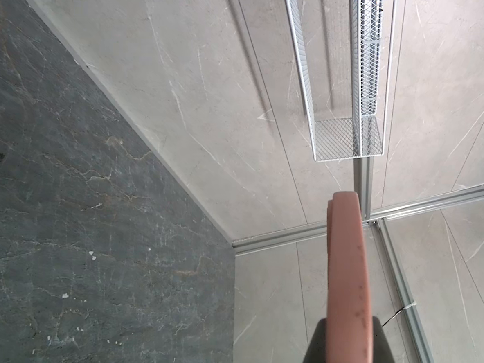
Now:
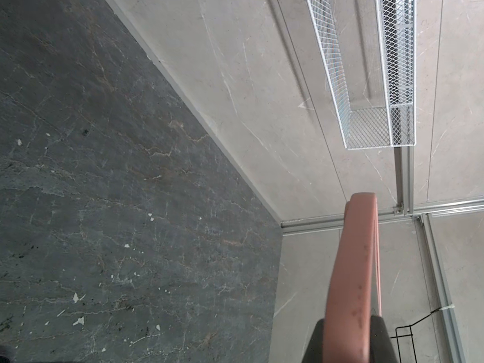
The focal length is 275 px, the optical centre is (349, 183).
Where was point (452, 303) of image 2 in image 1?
[414, 301]
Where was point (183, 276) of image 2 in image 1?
[135, 321]
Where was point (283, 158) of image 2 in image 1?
[238, 173]
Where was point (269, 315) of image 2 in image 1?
[229, 346]
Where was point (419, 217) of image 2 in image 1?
[375, 222]
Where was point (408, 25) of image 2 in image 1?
[375, 41]
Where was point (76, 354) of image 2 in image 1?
out of view
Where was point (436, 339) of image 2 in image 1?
[402, 338]
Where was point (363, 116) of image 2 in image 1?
[327, 127]
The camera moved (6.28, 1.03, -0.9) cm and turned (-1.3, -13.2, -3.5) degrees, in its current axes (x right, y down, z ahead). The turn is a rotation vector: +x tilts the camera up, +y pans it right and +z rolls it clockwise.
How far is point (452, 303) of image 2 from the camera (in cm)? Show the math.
Match in image 1: (414, 301)
Lens distortion: small, but non-square pixels can throw off triangulation
Depth by eye ~ 74.4 cm
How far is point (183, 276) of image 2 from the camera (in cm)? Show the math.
Match in image 1: (135, 321)
Lens distortion: small, but non-square pixels can throw off triangulation
Depth by eye ~ 45.2 cm
